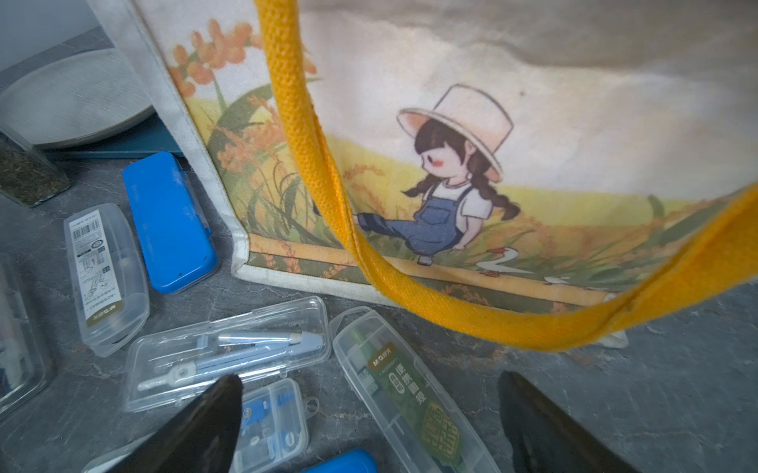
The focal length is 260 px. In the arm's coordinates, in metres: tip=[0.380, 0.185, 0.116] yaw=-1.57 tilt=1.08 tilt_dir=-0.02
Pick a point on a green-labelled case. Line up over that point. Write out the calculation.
Green-labelled case: pixel (406, 393)
Where the gripper would land: (367, 408)
Offset right in the image: about 0.025 m
Offset up in the image: about 0.007 m
Image right, in the arm's axes = (cos(yaw), sin(yaw)) = (cos(-1.57), sin(-1.57)) = (0.001, -1.000)
Image up, in the arm's axes = (-sin(yaw), cos(yaw)) = (1.000, 0.001)
Move = offset right * image right + offset up * image up = 0.025 * (0.001, -1.000) + 0.007 * (1.000, 0.001) = (0.007, -0.025) m
Goal = tip + move = (0.380, 0.185) + (0.007, -0.025) = (0.387, 0.160) m
Distance to move = sqrt(0.007^2 + (-0.025)^2) = 0.026 m
Lined up to begin with (within 0.02 m)? 0.026 >= 0.02, so no
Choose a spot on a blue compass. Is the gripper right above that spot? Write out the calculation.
Blue compass: pixel (253, 350)
Where the gripper would land: (367, 408)
Offset right in the image: about -0.084 m
Offset up in the image: about 0.033 m
Image right, in the arm's axes = (cos(yaw), sin(yaw)) = (cos(-1.57), sin(-1.57)) = (0.001, -1.000)
Image up, in the arm's axes = (-sin(yaw), cos(yaw)) = (1.000, 0.001)
Move = offset right * image right + offset up * image up = -0.084 * (0.001, -1.000) + 0.033 * (1.000, 0.001) = (0.033, 0.084) m
Goal = tip + move = (0.380, 0.185) + (0.033, 0.084) = (0.413, 0.269) m
Distance to move = sqrt(0.033^2 + 0.084^2) = 0.090 m
Lined up (within 0.02 m)? 0.090 >= 0.02, so no
